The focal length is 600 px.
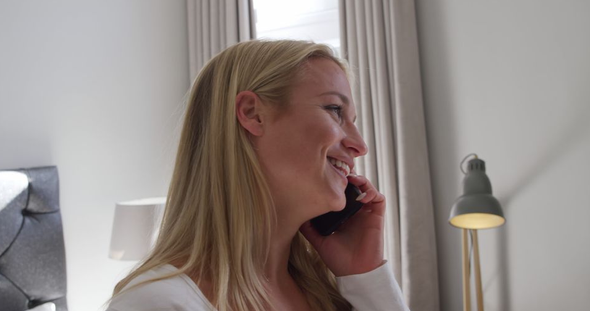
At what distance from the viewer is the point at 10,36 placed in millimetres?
2311

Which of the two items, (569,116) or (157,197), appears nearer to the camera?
(569,116)

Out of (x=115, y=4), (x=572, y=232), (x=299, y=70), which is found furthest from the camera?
(x=115, y=4)

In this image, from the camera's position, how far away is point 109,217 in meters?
2.68

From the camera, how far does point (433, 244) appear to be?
2602 millimetres

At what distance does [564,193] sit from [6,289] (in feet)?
6.87

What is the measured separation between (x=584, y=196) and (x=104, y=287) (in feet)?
6.68

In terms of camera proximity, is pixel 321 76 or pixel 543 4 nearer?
pixel 321 76

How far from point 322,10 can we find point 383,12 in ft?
1.28

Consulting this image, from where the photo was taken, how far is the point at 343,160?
43.5 inches

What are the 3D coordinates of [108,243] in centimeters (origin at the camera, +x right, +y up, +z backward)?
(-83, -39, -267)

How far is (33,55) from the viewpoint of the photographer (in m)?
2.39

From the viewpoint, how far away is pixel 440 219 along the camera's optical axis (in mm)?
2660

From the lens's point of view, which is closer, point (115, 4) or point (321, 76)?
point (321, 76)

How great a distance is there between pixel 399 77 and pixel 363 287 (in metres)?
1.65

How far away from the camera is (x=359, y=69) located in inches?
109

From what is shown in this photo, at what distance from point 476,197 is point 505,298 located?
0.62m

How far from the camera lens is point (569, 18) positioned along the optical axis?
237 centimetres

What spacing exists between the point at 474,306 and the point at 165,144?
1658mm

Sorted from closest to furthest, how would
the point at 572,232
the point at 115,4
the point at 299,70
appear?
the point at 299,70, the point at 572,232, the point at 115,4

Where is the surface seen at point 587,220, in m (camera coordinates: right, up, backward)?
(1.13, -0.25, -2.32)

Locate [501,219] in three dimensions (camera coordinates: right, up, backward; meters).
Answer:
(0.75, -0.23, -2.18)

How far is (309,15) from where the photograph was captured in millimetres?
3045
